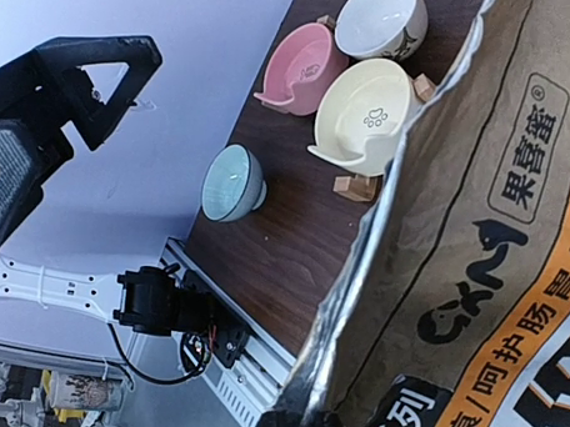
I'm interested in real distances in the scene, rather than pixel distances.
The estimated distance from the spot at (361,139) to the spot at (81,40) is 33.2 centimetres.
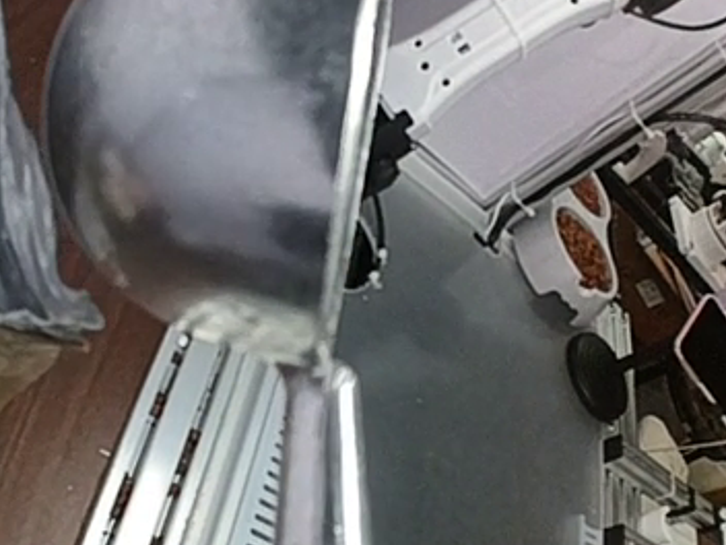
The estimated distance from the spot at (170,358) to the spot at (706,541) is 73.0 centimetres.
